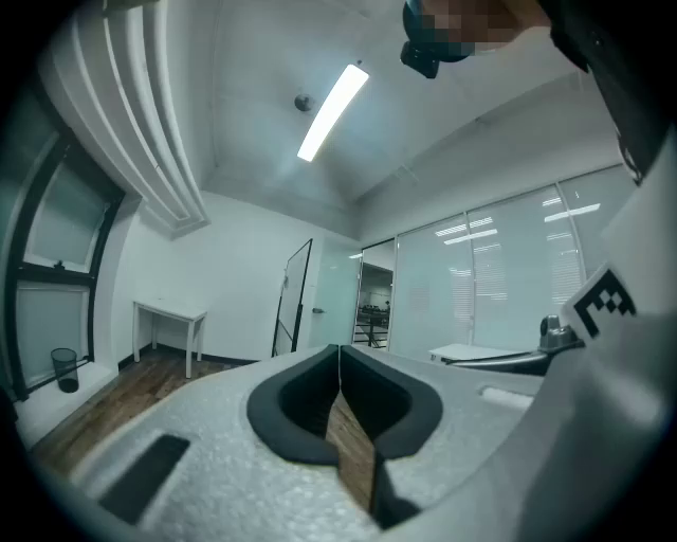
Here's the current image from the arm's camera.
| the spot at x=218, y=273 vs the spot at x=200, y=210 closest | the spot at x=200, y=210 |
| the spot at x=399, y=302 observed depth | 2.22 m |
| the spot at x=449, y=301 depth value | 1.65 m |
| the spot at x=268, y=255 distance from the spot at x=399, y=302 | 2.13 m |
